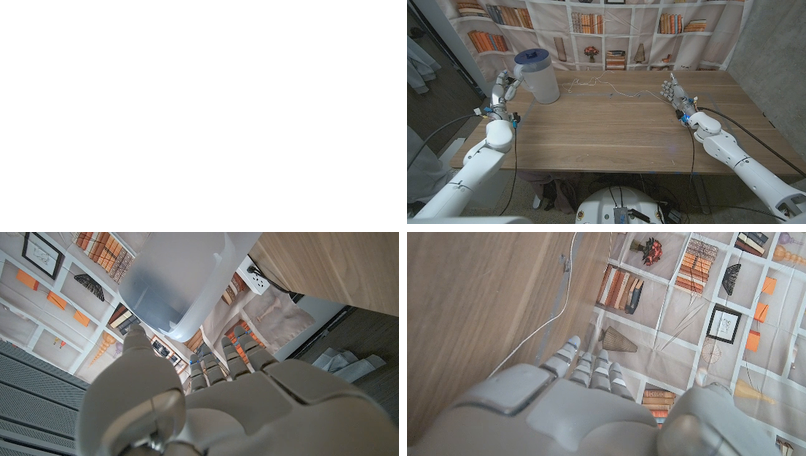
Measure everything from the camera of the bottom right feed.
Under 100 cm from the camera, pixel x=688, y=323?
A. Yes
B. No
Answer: A
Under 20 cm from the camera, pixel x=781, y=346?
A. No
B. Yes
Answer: A
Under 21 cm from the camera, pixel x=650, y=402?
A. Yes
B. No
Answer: B
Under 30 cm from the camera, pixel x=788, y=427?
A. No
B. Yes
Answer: A
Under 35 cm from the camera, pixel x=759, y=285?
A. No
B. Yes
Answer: A
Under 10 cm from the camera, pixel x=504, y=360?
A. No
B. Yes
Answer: A
